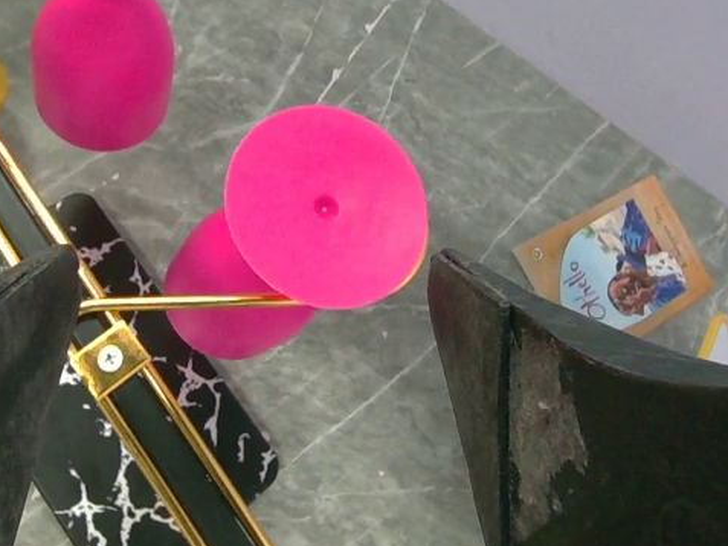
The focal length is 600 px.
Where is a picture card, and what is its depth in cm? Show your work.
Location: (620, 264)
Endpoints: (583, 212), (648, 331)
Size in the image = √((648 - 583)² + (331 - 212)²) = 136 px
Real size ≈ 12.8 cm
Distance = focal length × real size / size in the image = 600 × 12.8 / 136 = 56.5 cm
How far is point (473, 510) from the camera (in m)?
0.48
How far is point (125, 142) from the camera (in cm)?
36.0
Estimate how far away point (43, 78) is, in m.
0.32
